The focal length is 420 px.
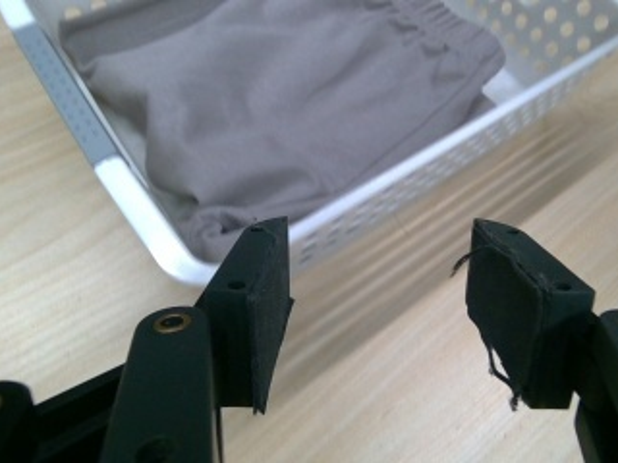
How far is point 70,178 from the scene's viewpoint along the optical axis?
0.827 ft

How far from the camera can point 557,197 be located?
0.874 ft

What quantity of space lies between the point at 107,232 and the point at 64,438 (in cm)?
19.3

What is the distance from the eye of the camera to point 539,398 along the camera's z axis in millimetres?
75

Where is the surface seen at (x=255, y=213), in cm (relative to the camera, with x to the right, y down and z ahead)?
(-2.4, -0.9, 20.0)

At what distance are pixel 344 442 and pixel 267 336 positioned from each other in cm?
14.6

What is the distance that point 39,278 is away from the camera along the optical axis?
22.7cm

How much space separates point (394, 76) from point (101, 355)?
233mm

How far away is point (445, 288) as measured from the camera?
0.236 m

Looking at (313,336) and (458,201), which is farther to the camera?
(458,201)

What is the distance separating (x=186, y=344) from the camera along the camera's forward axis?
6.7cm

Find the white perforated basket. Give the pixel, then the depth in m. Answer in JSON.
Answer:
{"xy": [143, 217], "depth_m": 0.154}

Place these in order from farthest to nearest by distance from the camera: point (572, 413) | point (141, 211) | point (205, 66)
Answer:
point (205, 66)
point (572, 413)
point (141, 211)

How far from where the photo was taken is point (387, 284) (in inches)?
9.28

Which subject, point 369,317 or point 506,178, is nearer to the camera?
point 369,317

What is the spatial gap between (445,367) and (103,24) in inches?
11.13

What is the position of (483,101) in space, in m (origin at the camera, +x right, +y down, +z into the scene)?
(0.115, -0.086, 0.265)

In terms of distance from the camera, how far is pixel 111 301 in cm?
22.5
